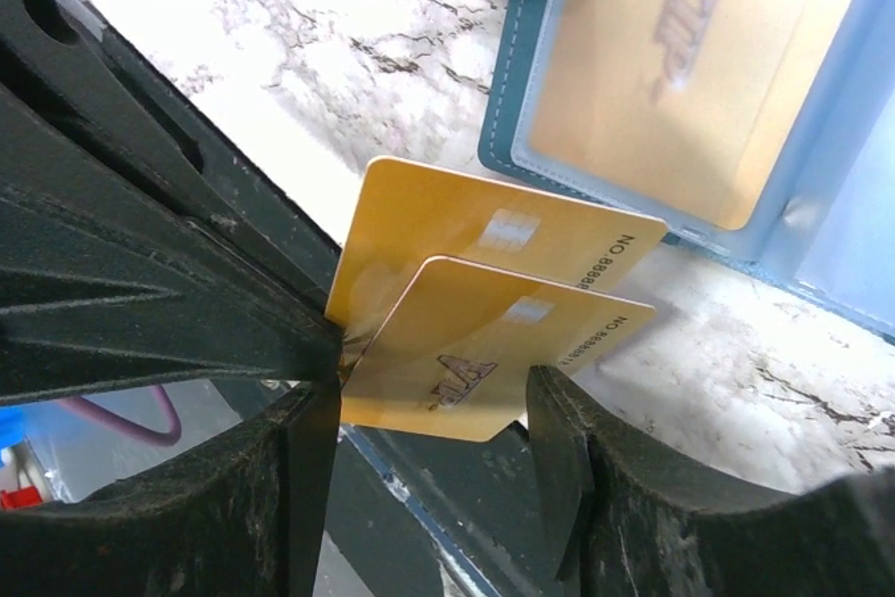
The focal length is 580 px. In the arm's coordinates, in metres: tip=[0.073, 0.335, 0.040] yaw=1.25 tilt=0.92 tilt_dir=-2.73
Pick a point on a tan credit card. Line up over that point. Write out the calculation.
Tan credit card: at (483, 323)
Where the gripper would land: (435, 378)
Offset right in the image ≈ 0.022 m
Offset up in the image ≈ 0.021 m
Image right, in the arm's axes = (cos(yaw), sin(yaw)) = (cos(1.25), sin(1.25)) = (0.315, 0.949)
Image up, in the arm's axes = (-sin(yaw), cos(yaw)) = (-0.949, 0.315)
Move = offset right · image right + offset up · image up = 0.022 · (0.315, 0.949) + 0.021 · (-0.949, 0.315) = (-0.013, 0.027) m
Goal = tip + move = (0.073, 0.335) + (-0.013, 0.027) = (0.060, 0.362) m
Distance to move = √((-0.013)² + 0.027²) = 0.030 m
Lined up already (within 0.02 m)? 0.030 ≥ 0.02, so no
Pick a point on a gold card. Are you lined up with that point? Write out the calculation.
Gold card: at (686, 61)
Where the gripper would land: (435, 378)
Offset right in the image ≈ 0.051 m
Offset up in the image ≈ 0.074 m
Image right, in the arm's axes = (cos(yaw), sin(yaw)) = (cos(1.25), sin(1.25)) = (0.315, 0.949)
Image up, in the arm's axes = (-sin(yaw), cos(yaw)) = (-0.949, 0.315)
Move = offset right · image right + offset up · image up = 0.051 · (0.315, 0.949) + 0.074 · (-0.949, 0.315) = (-0.054, 0.072) m
Goal = tip + move = (0.073, 0.335) + (-0.054, 0.072) = (0.019, 0.407) m
Distance to move = √((-0.054)² + 0.072²) = 0.090 m
Lined up (within 0.02 m)? 0.090 ≥ 0.02, so no
